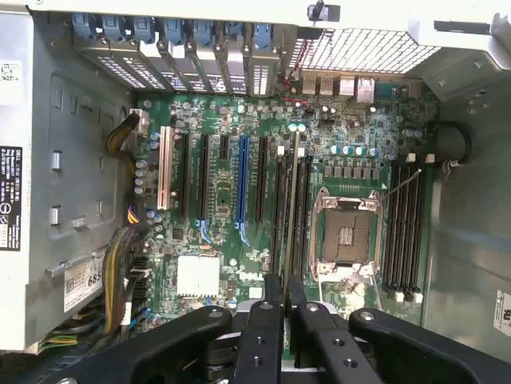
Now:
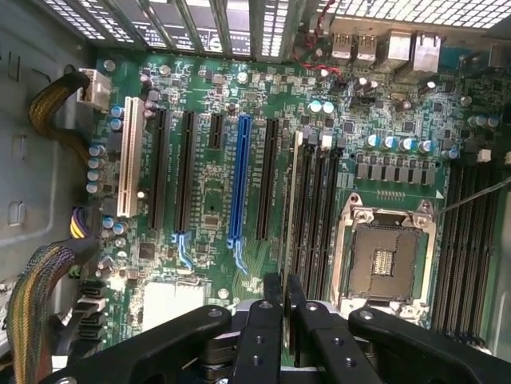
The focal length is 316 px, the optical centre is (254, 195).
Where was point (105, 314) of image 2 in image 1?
[149, 280]
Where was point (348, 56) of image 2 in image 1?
[313, 92]
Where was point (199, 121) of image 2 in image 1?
[211, 140]
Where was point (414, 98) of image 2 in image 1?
[363, 118]
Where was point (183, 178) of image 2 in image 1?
[202, 181]
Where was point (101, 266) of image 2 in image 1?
[146, 245]
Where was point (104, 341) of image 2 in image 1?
[149, 299]
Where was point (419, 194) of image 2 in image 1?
[369, 186]
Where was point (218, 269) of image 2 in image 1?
[228, 244]
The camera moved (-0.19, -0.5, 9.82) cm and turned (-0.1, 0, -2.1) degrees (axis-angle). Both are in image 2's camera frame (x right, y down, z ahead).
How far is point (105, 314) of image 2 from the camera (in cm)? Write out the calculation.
Same point in image 1: (149, 280)
Lens distortion: small
With the camera's turn undone = (149, 280) rotated by (0.1, 0, 2.1) degrees = (146, 276)
Disparity in x = 146 - 105 = 41 px
Pixels from centre = 146 - 254 = -108 px
Depth = (focal length × move right - pixels from centre × move ahead) / disparity = (316 × (-0.19) - (-108) × 9.82) / 41 = (-60.04 - (-1060.56)) / 41 = 1000.52 / 41 = 24.4 cm
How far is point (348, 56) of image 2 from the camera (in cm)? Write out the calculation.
Same point in image 1: (313, 92)
Lens distortion: small
With the camera's turn undone = (313, 92) rotated by (0.1, 0, 2.1) degrees = (317, 94)
Disparity in y = 94 - 56 = 38 px
Pixels from centre = 94 - 195 = -101 px
Depth = (focal length × move down - pixels from centre × move ahead) / disparity = (316 × (-0.5) - (-101) × 9.82) / 38 = (-158 - (-991.82)) / 38 = 833.82 / 38 = 21.9 cm
